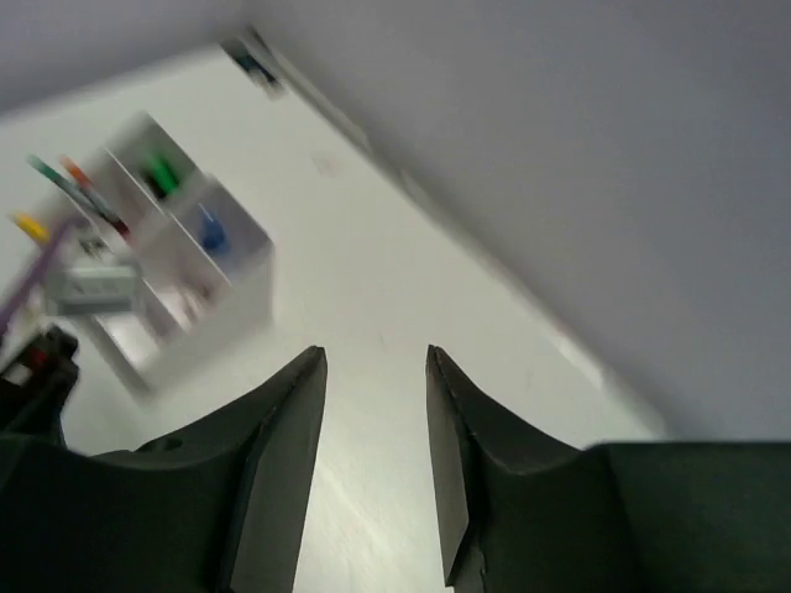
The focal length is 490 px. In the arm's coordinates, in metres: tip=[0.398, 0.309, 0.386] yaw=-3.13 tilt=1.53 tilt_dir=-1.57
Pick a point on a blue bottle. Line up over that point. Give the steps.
Blue bottle: pixel (211, 227)
Going straight down, the gripper lands at: (301, 553)
Gap right in the picture ≈ -0.123 m
Gap up in the picture ≈ 0.249 m
Picture right, in the arm's axes = (cos(yaw), sin(yaw)) = (cos(-3.13), sin(-3.13)) = (-1.000, -0.012)
Picture up, in the arm's axes = (-sin(yaw), cos(yaw)) = (0.012, -1.000)
Move = gap right × picture right + gap up × picture up = -0.123 × (-1.000, -0.012) + 0.249 × (0.012, -1.000) = (0.126, -0.248) m
Goal = tip + move = (0.398, 0.309) + (0.126, -0.248) = (0.524, 0.061) m
Distance to move = √(0.126² + (-0.248)²) = 0.278 m
Lined up before the move (within 0.02 m)? 0.278 ≥ 0.02, so no
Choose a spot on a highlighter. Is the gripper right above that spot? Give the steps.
Highlighter: pixel (158, 173)
Going straight down, the gripper lands at: (301, 553)
Gap right in the picture ≈ -0.191 m
Gap up in the picture ≈ 0.317 m
Picture right, in the arm's axes = (cos(yaw), sin(yaw)) = (cos(-3.13), sin(-3.13)) = (-1.000, -0.012)
Picture up, in the arm's axes = (-sin(yaw), cos(yaw)) = (0.012, -1.000)
Move = gap right × picture right + gap up × picture up = -0.191 × (-1.000, -0.012) + 0.317 × (0.012, -1.000) = (0.195, -0.315) m
Goal = tip + move = (0.398, 0.309) + (0.195, -0.315) = (0.593, -0.006) m
Distance to move = √(0.195² + (-0.315)²) = 0.370 m
Lined up (within 0.02 m)? 0.370 ≥ 0.02, so no
